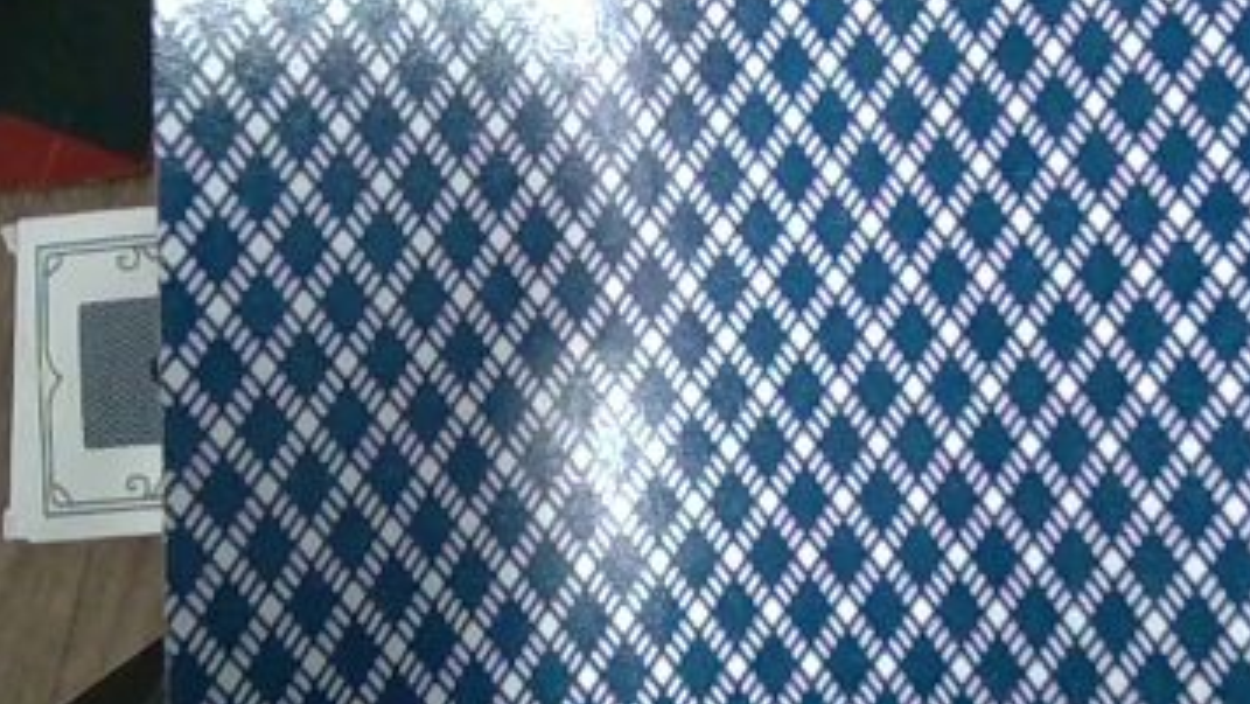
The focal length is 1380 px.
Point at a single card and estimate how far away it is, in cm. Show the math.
Location: (92, 380)
Endpoints: (84, 215), (84, 541)
Apparent span = 541 - 215 = 326 px
Real span ~ 6.4 cm
Depth = focal length * real span / apparent span = 1380 * 6.4 / 326 = 27.1 cm
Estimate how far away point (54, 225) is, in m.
0.275
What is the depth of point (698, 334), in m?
0.072
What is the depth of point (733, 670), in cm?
7.1
